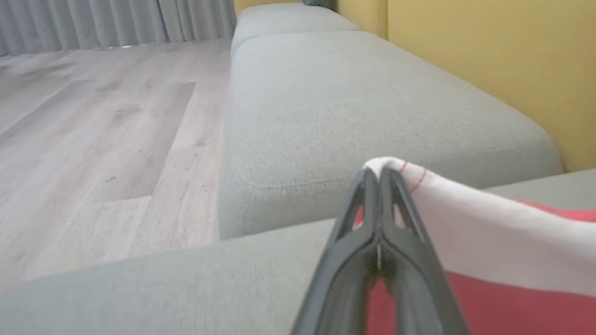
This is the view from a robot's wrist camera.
Query: Would you say pixel x=101, y=7 sits under 200 cm away from the camera?
A: No
B: Yes
Result: A
Query: How far off is the floor at x=35, y=147 from whoever took this picture?
A: 289 cm
B: 91 cm
C: 51 cm
D: 162 cm
Result: D
Query: Is pixel x=270, y=102 farther from the camera than pixel x=149, y=100?
A: No
B: Yes
Result: A
